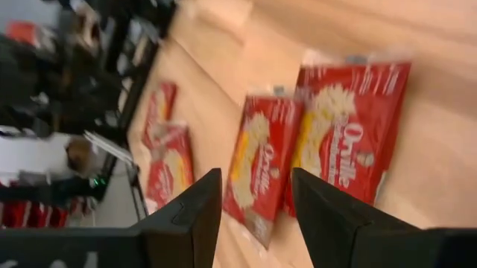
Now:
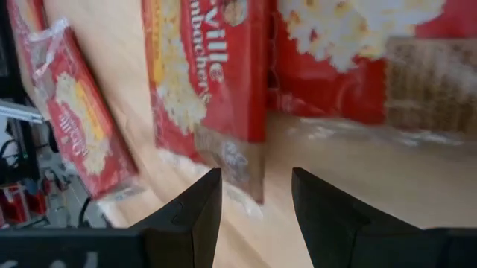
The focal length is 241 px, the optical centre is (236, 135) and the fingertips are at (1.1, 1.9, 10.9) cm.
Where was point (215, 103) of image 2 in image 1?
[261, 201]
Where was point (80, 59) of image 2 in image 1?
[188, 147]
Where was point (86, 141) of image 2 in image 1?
[172, 192]
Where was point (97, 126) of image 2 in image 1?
[183, 186]
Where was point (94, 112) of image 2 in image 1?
[185, 177]
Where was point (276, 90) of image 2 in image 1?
[284, 203]
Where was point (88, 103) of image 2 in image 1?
[183, 171]
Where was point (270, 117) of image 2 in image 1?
[281, 214]
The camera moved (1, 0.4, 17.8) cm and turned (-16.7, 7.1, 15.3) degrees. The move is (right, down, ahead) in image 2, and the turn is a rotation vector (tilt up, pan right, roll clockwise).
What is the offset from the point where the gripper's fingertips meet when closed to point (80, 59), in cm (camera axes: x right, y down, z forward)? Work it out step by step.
In image 1: (188, 147)
Lens distortion: small
Corrected for the turn = (188, 147) rotated by (16.7, -7.1, -15.3) degrees = (150, 93)
Disparity in x = 150 - 80 = 70 px
Pixels from centre = 150 - 236 = -86 px
Depth = (focal length * move right - pixels from centre * move ahead) / disparity = (241 * 1 - (-86) * 17.8) / 70 = (241 - (-1530.8)) / 70 = 1771.8 / 70 = 25.3 cm
Right of the camera ≈ -16.6 cm
Down from the camera ≈ -8.0 cm
From the fingertips = (right, down, depth) - fingertips = (-16.6, -8.0, 25.3) - (1.1, 1.9, 10.9) = (-17.7, -9.9, 14.4) cm
Between the fingers? no
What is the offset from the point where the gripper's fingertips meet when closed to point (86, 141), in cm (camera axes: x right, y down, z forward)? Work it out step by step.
In image 1: (172, 192)
Lens distortion: small
Corrected for the turn = (172, 192) rotated by (16.7, -7.1, -15.3) degrees = (150, 141)
Disparity in x = 150 - 86 = 64 px
Pixels from centre = 150 - 236 = -86 px
Depth = (focal length * move right - pixels from centre * move ahead) / disparity = (241 * 1 - (-86) * 17.8) / 64 = (241 - (-1530.8)) / 64 = 1771.8 / 64 = 27.7 cm
Right of the camera ≈ -17.5 cm
Down from the camera ≈ 0.7 cm
From the fingertips = (right, down, depth) - fingertips = (-17.5, 0.7, 27.7) - (1.1, 1.9, 10.9) = (-18.6, -1.2, 16.8) cm
Between the fingers? no
